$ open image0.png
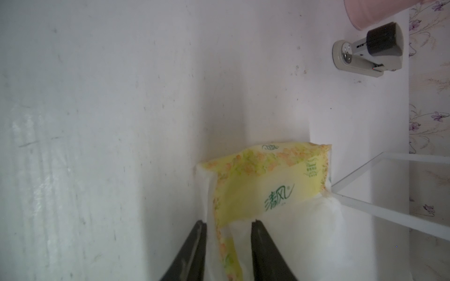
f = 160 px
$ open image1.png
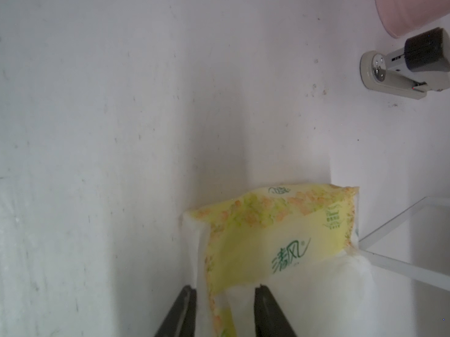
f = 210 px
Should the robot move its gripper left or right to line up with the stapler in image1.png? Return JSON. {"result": "right"}
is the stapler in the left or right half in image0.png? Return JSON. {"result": "right"}
